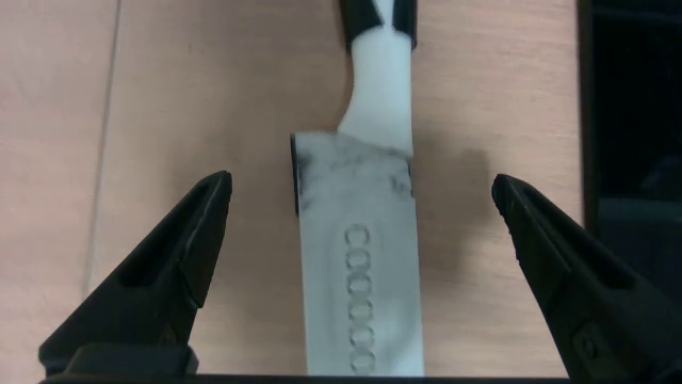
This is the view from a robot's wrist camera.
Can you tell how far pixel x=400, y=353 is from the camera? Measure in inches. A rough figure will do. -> about 5 inches
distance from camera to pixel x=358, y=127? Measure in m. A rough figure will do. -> about 0.13 metres
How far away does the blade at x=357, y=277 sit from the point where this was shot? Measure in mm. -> about 123 millimetres
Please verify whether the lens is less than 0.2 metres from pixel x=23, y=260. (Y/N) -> Y
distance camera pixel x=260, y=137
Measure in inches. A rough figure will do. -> about 5 inches
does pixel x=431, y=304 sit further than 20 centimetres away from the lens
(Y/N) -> N
